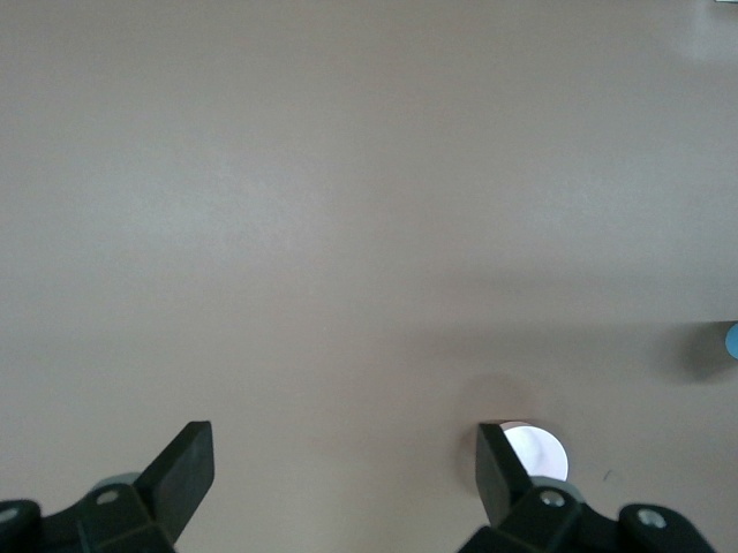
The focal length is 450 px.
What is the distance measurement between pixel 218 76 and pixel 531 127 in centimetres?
41.5

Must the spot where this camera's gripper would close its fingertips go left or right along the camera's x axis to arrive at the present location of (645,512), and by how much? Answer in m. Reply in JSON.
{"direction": "right", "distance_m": 0.069}

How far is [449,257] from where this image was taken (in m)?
0.60

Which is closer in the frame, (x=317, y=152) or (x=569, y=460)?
(x=317, y=152)

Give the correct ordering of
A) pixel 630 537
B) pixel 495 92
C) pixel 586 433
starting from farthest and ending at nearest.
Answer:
pixel 586 433 > pixel 495 92 > pixel 630 537

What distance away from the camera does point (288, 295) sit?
1.988ft

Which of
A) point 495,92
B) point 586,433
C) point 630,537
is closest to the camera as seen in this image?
point 630,537

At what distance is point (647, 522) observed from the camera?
9.4cm

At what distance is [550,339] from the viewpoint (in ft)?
2.02

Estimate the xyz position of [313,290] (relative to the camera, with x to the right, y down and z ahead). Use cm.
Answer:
(-8.0, 1.3, 60.6)

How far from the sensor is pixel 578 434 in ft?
2.06

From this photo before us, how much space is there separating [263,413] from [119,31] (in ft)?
1.77

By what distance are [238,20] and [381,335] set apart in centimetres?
45.4

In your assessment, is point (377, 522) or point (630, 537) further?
point (377, 522)

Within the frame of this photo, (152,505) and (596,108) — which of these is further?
(596,108)

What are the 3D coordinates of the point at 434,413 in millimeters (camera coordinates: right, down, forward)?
(86, 184, 624)

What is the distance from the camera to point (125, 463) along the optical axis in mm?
627

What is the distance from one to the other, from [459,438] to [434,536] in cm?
15.2

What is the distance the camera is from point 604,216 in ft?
1.97

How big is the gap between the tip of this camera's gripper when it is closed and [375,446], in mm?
494

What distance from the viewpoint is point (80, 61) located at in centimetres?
57.5

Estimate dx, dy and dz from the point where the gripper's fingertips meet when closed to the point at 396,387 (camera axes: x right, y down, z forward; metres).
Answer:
(0.043, 0.085, 0.455)

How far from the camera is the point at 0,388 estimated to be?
0.61m

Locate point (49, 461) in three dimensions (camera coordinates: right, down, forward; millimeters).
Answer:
(-456, 254, 625)

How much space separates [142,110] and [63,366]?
0.37 m

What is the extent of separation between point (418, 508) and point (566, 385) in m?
0.28

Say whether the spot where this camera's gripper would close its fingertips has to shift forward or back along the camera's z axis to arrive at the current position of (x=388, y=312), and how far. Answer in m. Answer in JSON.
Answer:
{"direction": "forward", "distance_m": 0.445}
